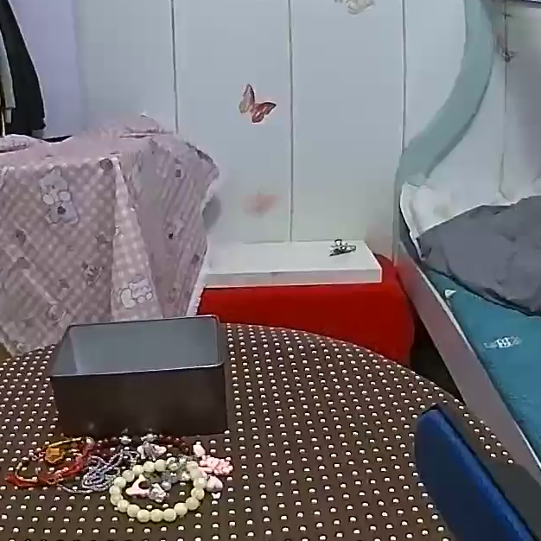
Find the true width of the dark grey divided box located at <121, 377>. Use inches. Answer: roughly 5.5 inches
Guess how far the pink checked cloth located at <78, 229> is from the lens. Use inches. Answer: roughly 46.4 inches
